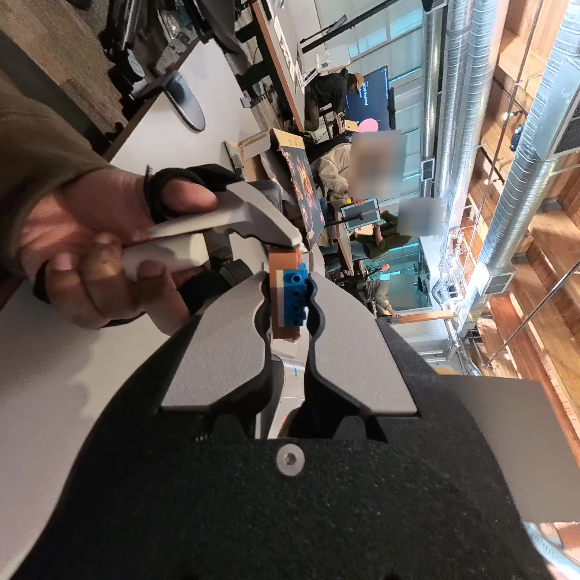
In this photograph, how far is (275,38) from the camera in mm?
1358

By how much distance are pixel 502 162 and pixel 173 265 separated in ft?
18.47

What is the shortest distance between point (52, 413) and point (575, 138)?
342.9cm

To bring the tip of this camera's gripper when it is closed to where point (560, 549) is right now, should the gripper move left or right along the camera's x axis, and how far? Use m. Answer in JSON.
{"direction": "right", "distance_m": 4.005}

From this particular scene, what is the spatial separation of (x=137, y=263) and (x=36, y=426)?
12.4 centimetres

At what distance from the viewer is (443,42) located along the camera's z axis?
4849 mm

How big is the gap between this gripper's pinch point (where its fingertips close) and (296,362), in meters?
0.36

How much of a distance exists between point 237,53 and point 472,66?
518.2cm

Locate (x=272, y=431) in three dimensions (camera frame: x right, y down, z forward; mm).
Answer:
(-28, 222, 382)

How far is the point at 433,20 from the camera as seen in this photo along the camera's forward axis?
4577mm

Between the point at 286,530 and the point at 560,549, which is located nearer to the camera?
the point at 286,530

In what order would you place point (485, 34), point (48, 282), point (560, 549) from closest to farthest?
point (48, 282) < point (485, 34) < point (560, 549)

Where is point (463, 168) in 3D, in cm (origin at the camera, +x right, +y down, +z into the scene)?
(344.0, -240.6, 481.6)

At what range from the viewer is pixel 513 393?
625 mm

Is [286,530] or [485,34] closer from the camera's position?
[286,530]

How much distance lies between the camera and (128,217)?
15.0 cm

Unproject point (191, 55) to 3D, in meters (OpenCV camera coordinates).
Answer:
(-0.158, -0.375, 0.390)

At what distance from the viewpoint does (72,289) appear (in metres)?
0.13

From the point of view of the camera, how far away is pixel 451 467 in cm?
5.3

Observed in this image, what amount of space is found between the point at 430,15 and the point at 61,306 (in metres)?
7.33

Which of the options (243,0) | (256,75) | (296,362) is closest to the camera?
(296,362)

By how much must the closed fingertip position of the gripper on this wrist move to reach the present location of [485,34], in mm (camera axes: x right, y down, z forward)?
(2620, -3411, 3109)

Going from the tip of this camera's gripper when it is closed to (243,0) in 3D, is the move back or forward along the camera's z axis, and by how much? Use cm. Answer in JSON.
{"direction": "forward", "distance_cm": 160.9}

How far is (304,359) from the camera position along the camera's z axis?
610 mm

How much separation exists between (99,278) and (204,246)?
6.5 cm

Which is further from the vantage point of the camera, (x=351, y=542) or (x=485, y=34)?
(x=485, y=34)

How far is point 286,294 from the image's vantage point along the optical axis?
4.60 inches
